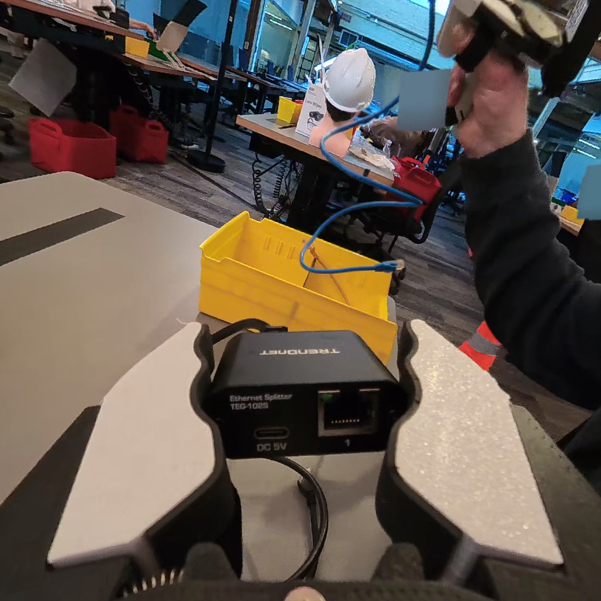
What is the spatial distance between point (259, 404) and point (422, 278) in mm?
3387

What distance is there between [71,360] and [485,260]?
0.508 meters

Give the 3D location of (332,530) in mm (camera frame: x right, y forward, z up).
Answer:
(30, 321, -217)

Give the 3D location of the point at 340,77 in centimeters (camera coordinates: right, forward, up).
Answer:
(16.2, 163.6, 86.6)

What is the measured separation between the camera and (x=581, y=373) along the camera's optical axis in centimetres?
41.8

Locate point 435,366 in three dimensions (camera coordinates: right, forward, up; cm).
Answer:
(3.6, 9.8, -1.9)

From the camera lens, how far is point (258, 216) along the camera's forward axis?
3197 mm

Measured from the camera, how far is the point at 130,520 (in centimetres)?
6.0

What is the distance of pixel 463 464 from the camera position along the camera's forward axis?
6.9 centimetres

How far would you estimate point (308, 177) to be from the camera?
190.2cm

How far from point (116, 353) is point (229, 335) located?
0.453 ft

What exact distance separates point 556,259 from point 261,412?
18.92 inches

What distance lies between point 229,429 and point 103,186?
2.905ft

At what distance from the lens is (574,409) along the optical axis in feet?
7.178

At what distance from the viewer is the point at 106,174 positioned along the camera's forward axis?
2782 mm

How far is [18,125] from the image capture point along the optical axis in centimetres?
315.0

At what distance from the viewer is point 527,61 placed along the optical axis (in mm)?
432
